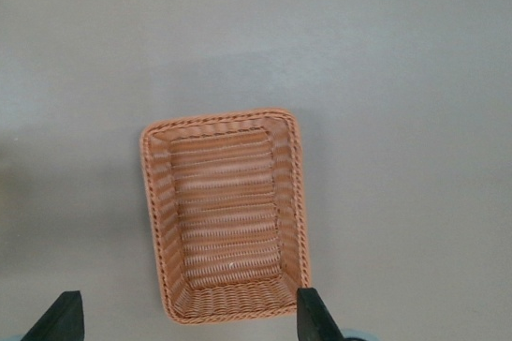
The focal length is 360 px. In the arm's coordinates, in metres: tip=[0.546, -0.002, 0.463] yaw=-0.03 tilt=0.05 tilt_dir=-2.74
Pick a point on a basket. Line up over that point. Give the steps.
Basket: pixel (224, 173)
Where the gripper would land: (218, 163)
Offset right in the image ≈ 0.010 m
Offset up in the image ≈ -0.017 m
Image right, in the arm's axes = (cos(yaw), sin(yaw)) = (cos(-0.03), sin(-0.03)) = (1.000, -0.030)
Image up, in the arm's axes = (-sin(yaw), cos(yaw)) = (0.030, 1.000)
Move = offset right × image right + offset up × image up = 0.010 × (1.000, -0.030) + (-0.017) × (0.030, 1.000) = (0.009, -0.017) m
New position = tip + move = (0.546, -0.002) + (0.009, -0.017) = (0.555, -0.019) m
Length of the move = √(0.009² + (-0.017)²) = 0.019 m
Lined up before moving (within 0.02 m)? 0.019 < 0.02, so yes
